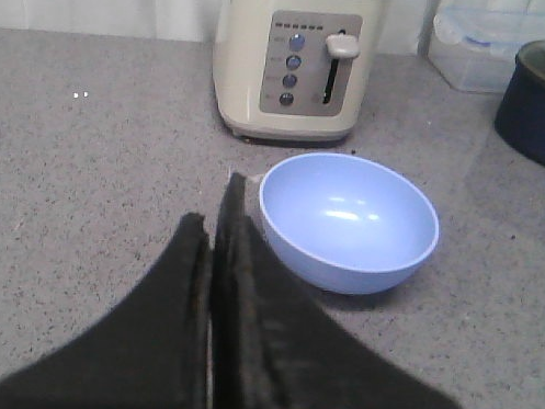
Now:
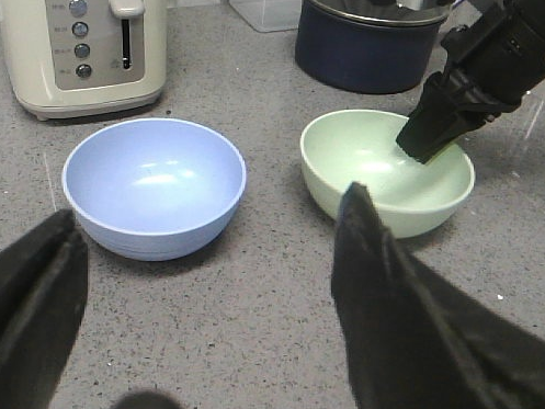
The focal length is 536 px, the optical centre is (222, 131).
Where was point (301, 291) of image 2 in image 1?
[478, 365]
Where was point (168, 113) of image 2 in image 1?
[353, 153]
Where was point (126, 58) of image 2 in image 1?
[327, 94]
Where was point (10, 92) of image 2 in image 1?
[212, 106]
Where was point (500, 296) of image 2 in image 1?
out of view
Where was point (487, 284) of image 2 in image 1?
out of view
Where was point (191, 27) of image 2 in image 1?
[384, 75]
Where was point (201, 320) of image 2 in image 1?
hidden
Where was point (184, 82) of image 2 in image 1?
[372, 127]
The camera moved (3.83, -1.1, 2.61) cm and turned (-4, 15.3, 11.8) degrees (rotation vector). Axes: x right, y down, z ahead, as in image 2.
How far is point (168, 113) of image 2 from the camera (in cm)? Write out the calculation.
Match in image 1: (353, 153)
Lens distortion: small
Corrected for the turn = (353, 153) rotated by (4, -15.3, -11.8) degrees = (206, 104)
Shift in x = 206 - 168 = 38 px
Pixels from centre = 206 - 222 = -16 px
Depth = (focal length × move right - pixels from centre × move ahead) / shift = (536 × 3.83 - (-16) × 2.61) / 38 = (2052.88 - (-41.76)) / 38 = 2094.64 / 38 = 55.1 cm
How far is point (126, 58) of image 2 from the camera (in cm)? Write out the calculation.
Match in image 1: (327, 94)
Lens distortion: small
Corrected for the turn = (327, 94) rotated by (4, -15.3, -11.8) degrees = (170, 51)
Shift in x = 170 - 126 = 44 px
Pixels from centre = 170 - 222 = -52 px
Depth = (focal length × move right - pixels from centre × move ahead) / shift = (536 × 3.83 - (-52) × 2.61) / 44 = (2052.88 - (-135.72)) / 44 = 2188.6 / 44 = 49.7 cm
